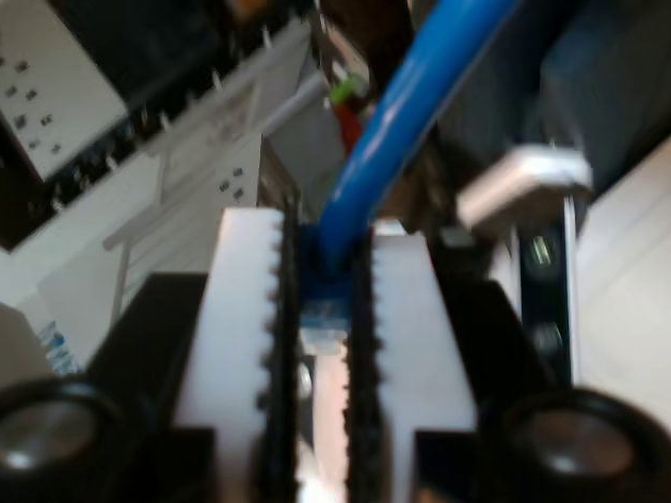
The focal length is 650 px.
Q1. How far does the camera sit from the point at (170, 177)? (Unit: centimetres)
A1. 344

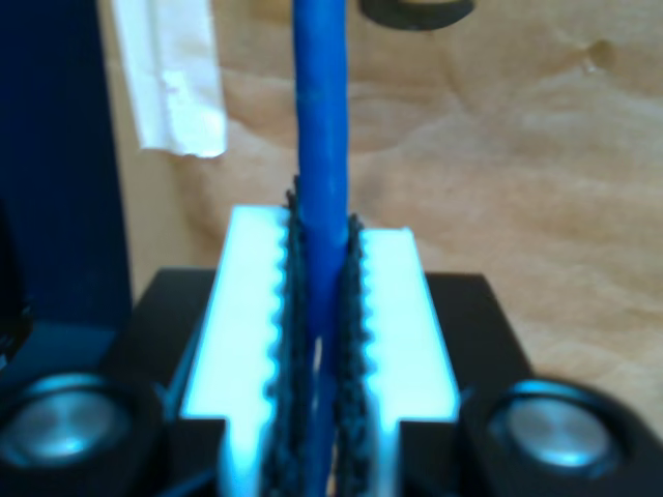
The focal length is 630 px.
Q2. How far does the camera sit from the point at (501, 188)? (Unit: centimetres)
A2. 32

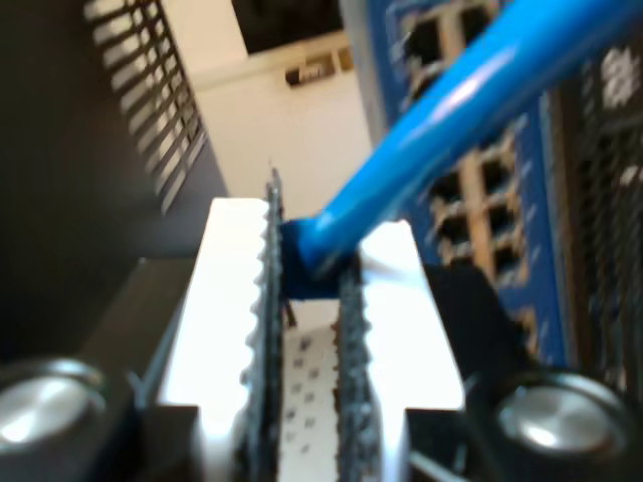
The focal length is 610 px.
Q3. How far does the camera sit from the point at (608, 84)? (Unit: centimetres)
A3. 17

